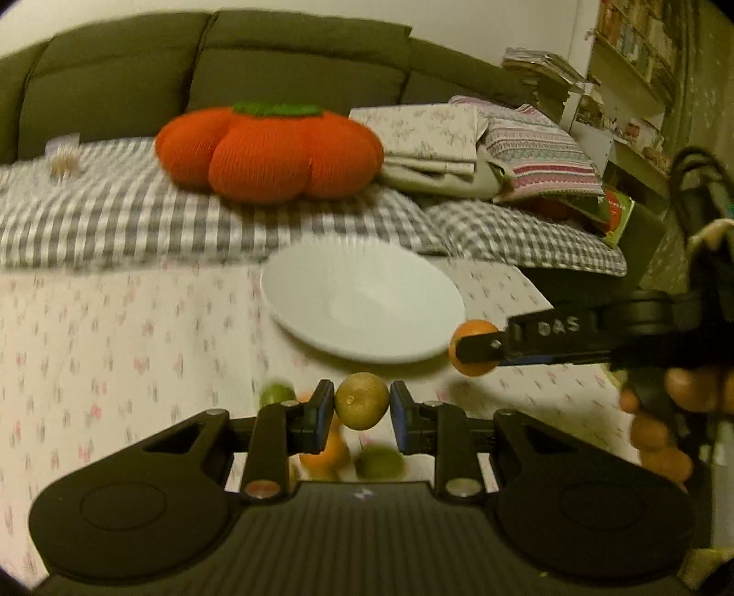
I need the actual distance from the small yellow-green citrus fruit located at (361, 400) to the white ribbed plate located at (321, 284), not the on-screen one. Answer: Approximately 25.7 centimeters.
I need the actual distance from the large orange pumpkin cushion located at (269, 151) to the grey checked blanket located at (115, 215), not the on-screen one. Answer: Approximately 21.7 centimeters.
I need the actual distance from the spot at pixel (450, 484) to the spot at pixel (495, 380), not the on-screen one. Answer: Approximately 29.3 centimeters.
I need the actual distance from the spot at pixel (391, 191) to the spot at pixel (253, 550), not the on-screen one. Answer: Approximately 62.0 centimeters.
I need the actual distance from the spot at pixel (314, 359) to the spot at pixel (268, 285), not the on-screen one. Answer: Approximately 8.5 centimeters.
In this photo, does the white ribbed plate located at (321, 284) lie less than 70 centimeters from the point the shot was taken from? True or false? Answer: True.
Of the grey checked blanket located at (115, 215) and the small yellow-green citrus fruit located at (361, 400), which lies nearer to the camera? Answer: The small yellow-green citrus fruit.
